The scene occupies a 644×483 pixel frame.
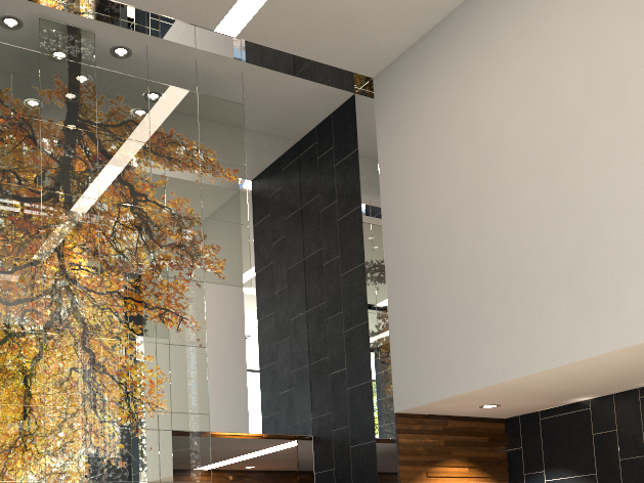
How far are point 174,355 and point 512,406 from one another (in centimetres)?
296

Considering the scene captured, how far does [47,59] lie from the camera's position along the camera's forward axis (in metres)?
7.48

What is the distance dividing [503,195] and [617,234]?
118 cm

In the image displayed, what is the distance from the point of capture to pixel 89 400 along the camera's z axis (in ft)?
21.9

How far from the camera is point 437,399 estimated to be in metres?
7.18

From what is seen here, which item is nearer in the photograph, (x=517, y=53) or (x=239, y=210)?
(x=517, y=53)

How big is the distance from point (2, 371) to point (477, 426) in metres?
4.23

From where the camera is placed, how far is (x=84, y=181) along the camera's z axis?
7.28 meters

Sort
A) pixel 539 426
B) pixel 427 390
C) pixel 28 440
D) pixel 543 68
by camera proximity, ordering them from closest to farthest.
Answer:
pixel 28 440 → pixel 543 68 → pixel 427 390 → pixel 539 426

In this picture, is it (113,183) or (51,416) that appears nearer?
(51,416)

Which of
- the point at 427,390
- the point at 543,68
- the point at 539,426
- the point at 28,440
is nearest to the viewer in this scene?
the point at 28,440

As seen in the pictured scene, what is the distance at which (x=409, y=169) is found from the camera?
8.04m

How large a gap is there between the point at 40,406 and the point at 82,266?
118cm

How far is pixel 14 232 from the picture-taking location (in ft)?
22.4

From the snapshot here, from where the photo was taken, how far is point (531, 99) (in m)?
6.88

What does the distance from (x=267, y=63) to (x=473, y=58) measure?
190cm

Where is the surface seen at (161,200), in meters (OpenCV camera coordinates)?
(-1.34, -0.33, 7.61)

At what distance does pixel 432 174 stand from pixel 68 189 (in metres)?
2.97

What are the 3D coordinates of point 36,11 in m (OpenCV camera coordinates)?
(-2.25, -1.76, 7.53)

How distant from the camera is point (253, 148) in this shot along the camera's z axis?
9.46 m

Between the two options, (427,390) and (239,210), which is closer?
(427,390)

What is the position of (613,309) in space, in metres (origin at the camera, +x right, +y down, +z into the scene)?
(1.90, 0.44, 5.86)

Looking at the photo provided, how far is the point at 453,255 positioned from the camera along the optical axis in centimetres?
733
